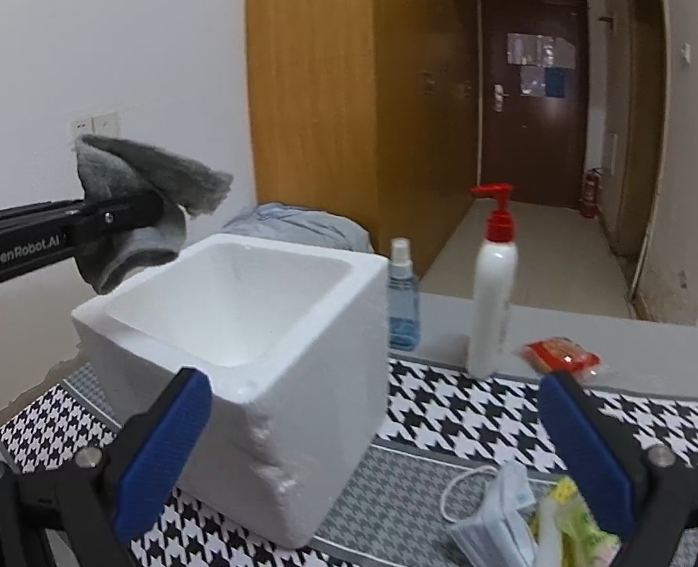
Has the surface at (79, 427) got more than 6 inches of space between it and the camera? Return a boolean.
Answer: true
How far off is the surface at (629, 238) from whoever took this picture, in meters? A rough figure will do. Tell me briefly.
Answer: Along the camera's viewing axis, the surface at (629, 238) is 2.28 meters out.
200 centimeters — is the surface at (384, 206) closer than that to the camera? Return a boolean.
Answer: true
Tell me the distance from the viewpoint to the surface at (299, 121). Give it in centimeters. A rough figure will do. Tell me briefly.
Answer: The surface at (299, 121) lies at roughly 150 centimeters from the camera.
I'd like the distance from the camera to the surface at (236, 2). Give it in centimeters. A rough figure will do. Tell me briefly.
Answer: The range from the camera to the surface at (236, 2) is 131 centimeters.
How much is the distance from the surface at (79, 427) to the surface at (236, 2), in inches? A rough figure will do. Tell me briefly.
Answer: A string stretched from the surface at (79, 427) to the surface at (236, 2) would measure 65 inches.
